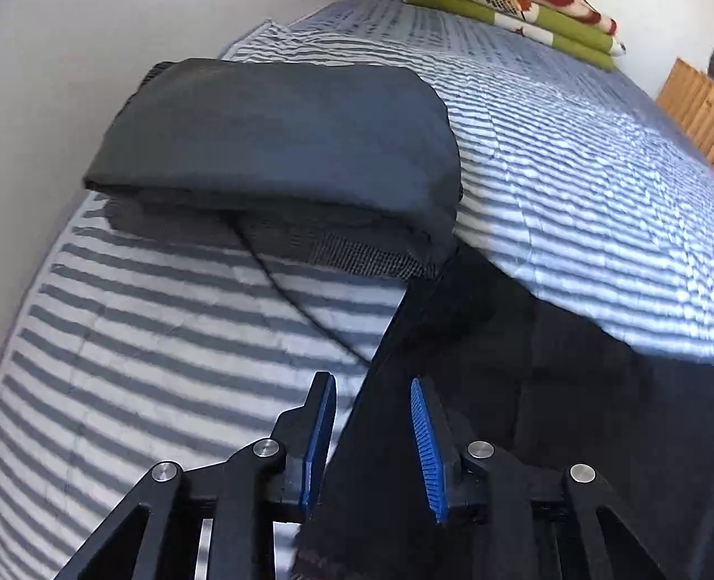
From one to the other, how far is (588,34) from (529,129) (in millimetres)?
1183

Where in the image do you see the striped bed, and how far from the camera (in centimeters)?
(594, 163), 36.0 centimeters

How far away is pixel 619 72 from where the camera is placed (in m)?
1.048

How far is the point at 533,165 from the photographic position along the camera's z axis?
1.054 ft

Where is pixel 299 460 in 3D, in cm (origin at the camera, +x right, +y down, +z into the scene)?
(-1.4, 4.0, 7.4)

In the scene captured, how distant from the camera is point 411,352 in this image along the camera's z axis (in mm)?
192

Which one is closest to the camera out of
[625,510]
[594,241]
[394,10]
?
[625,510]

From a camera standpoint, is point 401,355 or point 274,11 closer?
point 401,355

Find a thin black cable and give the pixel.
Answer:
[305,314]

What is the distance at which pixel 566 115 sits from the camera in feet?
1.481

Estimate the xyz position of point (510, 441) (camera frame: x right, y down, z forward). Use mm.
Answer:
(86, 85, 168)

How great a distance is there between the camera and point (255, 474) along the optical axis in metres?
0.067

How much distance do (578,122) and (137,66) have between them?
664mm

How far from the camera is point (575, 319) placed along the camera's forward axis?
216 millimetres

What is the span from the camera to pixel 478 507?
0.201ft

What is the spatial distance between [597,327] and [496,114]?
0.310m

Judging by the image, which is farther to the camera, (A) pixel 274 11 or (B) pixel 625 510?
(A) pixel 274 11

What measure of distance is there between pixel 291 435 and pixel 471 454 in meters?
0.045

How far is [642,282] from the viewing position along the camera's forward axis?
0.246m
